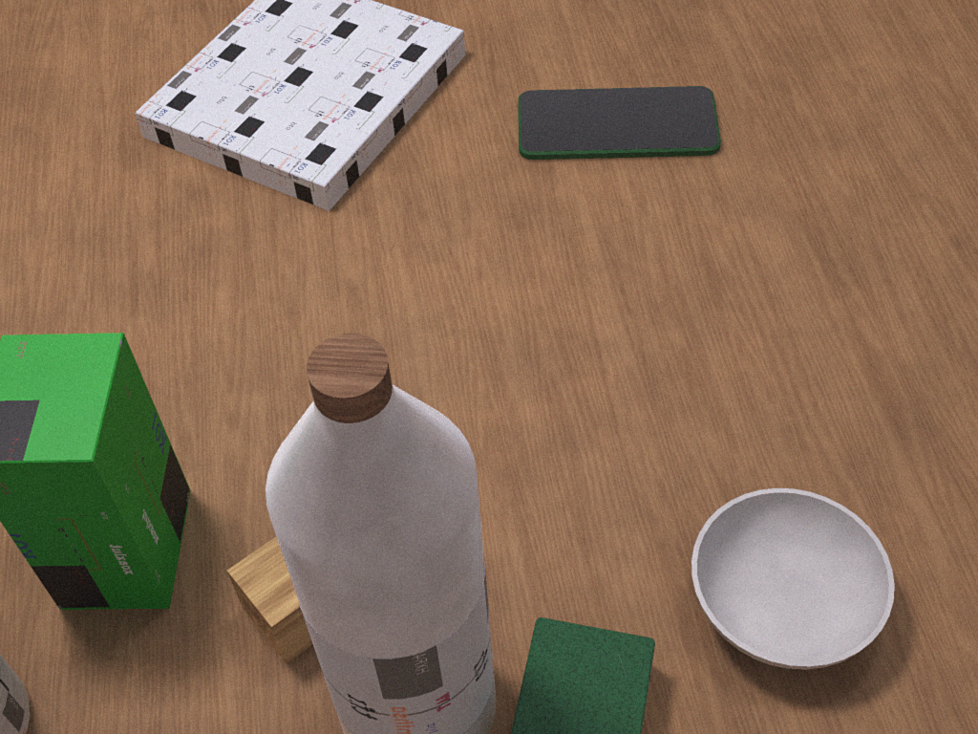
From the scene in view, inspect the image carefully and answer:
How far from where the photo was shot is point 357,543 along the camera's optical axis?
0.490 meters

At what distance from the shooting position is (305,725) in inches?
27.61

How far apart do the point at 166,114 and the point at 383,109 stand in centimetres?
17.0

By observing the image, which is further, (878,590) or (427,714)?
(878,590)

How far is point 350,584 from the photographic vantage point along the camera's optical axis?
0.503 m

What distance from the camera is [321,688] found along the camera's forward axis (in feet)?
2.344

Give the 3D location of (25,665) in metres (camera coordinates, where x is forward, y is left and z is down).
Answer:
(0.730, 0.269, 0.173)

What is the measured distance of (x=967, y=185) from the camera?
93.7 centimetres

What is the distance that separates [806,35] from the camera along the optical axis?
105.1 cm

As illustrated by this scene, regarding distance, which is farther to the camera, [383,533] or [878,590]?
[878,590]

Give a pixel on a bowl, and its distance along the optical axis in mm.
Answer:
[792, 578], 741 mm

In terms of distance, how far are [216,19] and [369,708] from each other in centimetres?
69.9

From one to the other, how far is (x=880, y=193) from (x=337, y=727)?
55.2cm

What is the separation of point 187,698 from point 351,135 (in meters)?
0.443

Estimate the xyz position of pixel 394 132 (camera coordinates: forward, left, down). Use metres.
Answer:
(0.991, 0.074, -0.185)

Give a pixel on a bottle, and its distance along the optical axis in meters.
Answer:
[385,549], 0.492 meters

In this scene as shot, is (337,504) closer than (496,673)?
Yes

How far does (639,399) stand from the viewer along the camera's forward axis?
2.720 ft

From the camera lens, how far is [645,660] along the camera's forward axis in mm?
682
